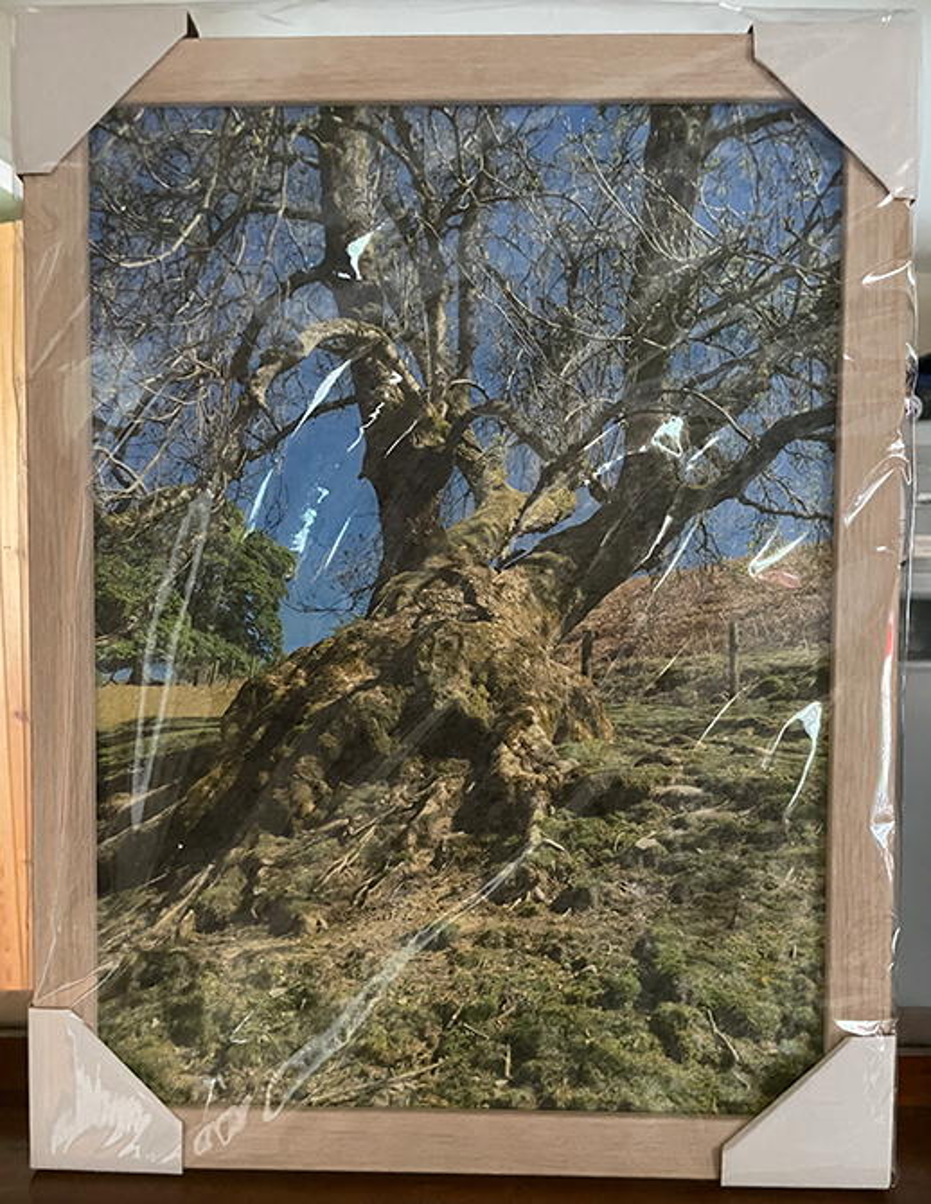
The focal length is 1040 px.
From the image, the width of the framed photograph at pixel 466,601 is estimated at three hundred forty-one millimetres.
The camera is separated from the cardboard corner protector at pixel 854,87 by four hundred millimetres.
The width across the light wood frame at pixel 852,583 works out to three hundred thirty-seven millimetres.
